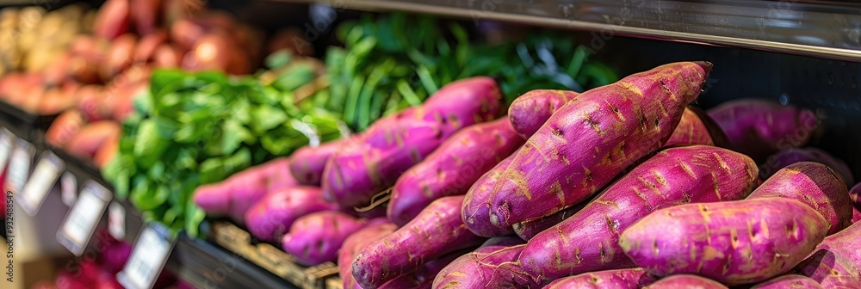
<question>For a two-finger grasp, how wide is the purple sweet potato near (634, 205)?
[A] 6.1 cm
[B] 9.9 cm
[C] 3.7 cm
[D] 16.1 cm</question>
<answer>[A]</answer>
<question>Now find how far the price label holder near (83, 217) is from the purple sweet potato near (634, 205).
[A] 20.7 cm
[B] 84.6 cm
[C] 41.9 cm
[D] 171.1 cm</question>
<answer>[B]</answer>
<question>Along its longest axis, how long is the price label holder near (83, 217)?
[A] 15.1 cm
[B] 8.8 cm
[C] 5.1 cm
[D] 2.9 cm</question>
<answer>[B]</answer>
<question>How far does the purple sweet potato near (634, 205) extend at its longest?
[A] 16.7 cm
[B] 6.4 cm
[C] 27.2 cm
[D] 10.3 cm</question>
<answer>[A]</answer>
